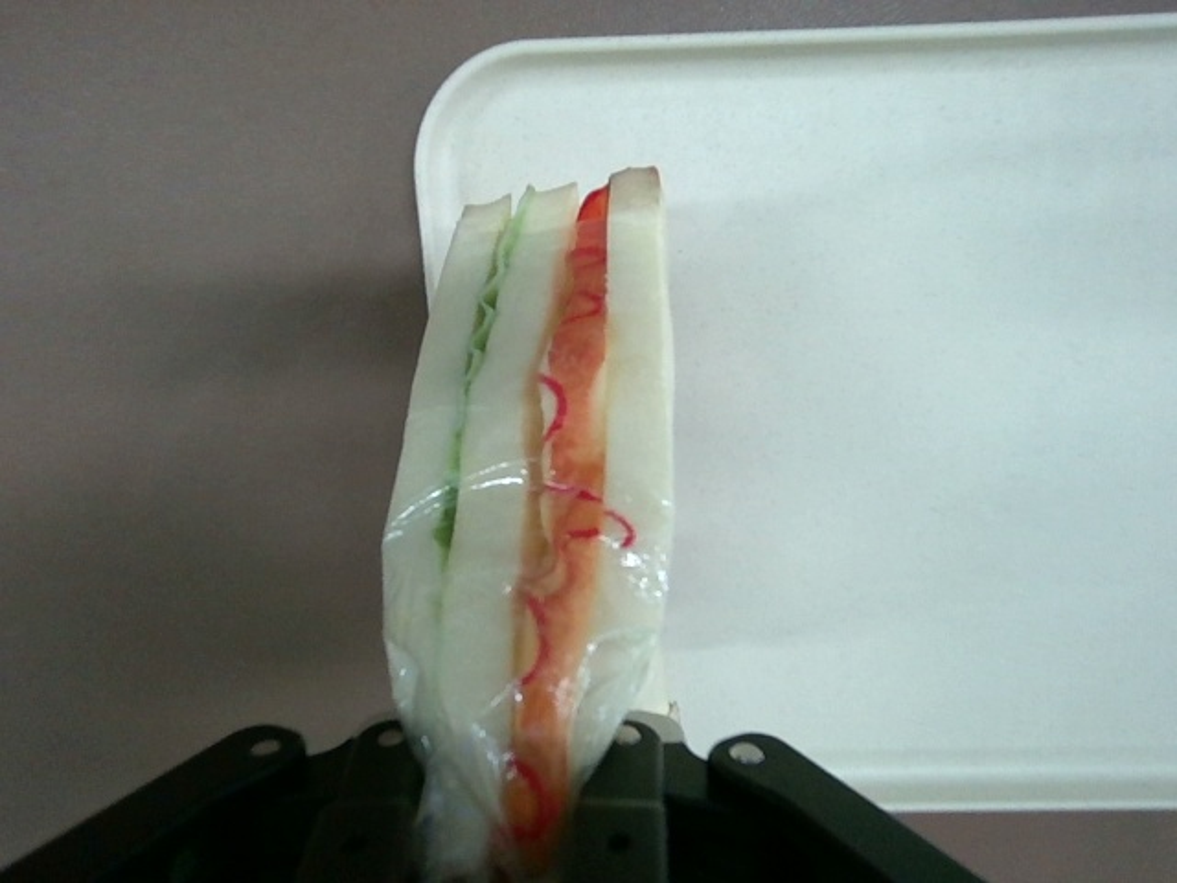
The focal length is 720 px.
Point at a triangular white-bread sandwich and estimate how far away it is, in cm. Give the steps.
Pixel: (528, 528)
Opposite edges: (388, 524), (670, 524)
Size in the image = 670 - 388 = 282 px
Physical size ~ 4.8 cm
Depth = focal length * physical size / size in the image = 720 * 4.8 / 282 = 12.3 cm
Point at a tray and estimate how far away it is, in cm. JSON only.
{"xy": [925, 216], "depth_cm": 21.4}
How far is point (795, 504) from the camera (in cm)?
24.5
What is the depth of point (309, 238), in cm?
22.0
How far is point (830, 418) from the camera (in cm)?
23.5
